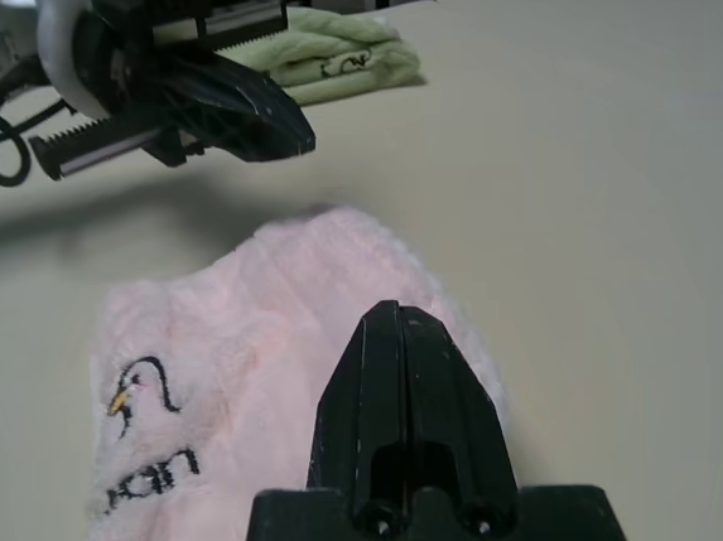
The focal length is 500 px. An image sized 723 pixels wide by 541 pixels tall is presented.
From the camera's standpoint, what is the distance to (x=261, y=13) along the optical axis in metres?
0.224

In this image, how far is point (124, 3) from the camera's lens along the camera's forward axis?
185mm

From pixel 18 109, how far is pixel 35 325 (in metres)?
0.292

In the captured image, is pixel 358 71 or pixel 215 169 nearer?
pixel 215 169

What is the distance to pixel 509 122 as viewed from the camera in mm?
385

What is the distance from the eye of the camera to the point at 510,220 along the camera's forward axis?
282 mm

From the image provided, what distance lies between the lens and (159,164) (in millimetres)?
338

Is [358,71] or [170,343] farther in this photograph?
[358,71]

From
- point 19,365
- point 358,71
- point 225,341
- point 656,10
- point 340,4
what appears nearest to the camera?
point 225,341

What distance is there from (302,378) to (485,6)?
2.239ft

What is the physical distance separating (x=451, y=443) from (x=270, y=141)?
140 mm

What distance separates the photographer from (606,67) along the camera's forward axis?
0.483 metres

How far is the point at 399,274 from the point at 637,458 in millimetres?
105

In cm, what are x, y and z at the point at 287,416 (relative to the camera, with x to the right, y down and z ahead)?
(-2.0, 4.0, 13.2)

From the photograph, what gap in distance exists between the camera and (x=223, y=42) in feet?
0.709

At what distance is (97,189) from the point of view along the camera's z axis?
12.28 inches

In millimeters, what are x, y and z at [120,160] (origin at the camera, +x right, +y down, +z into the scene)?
(-170, -77, 344)

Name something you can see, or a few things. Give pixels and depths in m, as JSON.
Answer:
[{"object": "towel", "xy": [237, 342], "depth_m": 0.155}]
